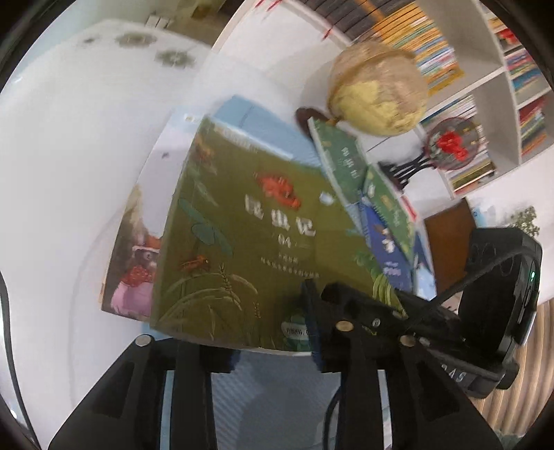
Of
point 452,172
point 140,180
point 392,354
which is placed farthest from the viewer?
point 452,172

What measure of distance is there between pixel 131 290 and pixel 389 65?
382mm

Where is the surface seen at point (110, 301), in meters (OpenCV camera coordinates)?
(-0.112, 0.048, 0.106)

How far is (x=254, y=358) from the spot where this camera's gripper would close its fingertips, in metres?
0.08

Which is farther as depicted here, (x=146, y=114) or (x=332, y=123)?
(x=332, y=123)

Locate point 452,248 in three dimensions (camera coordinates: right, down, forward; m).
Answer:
(0.703, 0.069, 0.626)

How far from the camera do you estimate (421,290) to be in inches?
16.26

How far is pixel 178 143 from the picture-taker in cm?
18.5

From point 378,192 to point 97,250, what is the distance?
0.47 metres

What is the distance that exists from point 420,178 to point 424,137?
180mm

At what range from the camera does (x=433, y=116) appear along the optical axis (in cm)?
38.9

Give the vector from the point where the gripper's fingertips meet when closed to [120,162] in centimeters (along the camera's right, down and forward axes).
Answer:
(-14.0, -9.7, 1.7)

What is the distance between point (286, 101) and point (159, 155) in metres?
0.30

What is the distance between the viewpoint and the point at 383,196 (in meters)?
0.42

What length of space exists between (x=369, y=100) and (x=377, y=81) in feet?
0.11

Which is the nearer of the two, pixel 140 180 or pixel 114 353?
pixel 114 353

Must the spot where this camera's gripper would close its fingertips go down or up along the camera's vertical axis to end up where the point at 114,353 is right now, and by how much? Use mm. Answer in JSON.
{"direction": "down", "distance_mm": 51}

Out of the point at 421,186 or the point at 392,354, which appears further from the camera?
the point at 421,186

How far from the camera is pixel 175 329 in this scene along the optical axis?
65mm

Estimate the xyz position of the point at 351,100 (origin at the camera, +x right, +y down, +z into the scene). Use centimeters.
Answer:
(11.3, -19.4, 25.9)

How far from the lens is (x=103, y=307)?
0.330 ft

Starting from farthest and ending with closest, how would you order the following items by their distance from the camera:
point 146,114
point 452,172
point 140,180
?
1. point 452,172
2. point 146,114
3. point 140,180

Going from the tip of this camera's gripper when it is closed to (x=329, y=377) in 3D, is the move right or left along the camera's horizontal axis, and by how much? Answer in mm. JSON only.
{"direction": "right", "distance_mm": 60}

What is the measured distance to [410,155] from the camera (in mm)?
511

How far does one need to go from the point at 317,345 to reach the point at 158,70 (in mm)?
359

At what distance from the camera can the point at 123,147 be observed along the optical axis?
0.500ft

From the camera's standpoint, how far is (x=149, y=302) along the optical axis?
0.404 feet
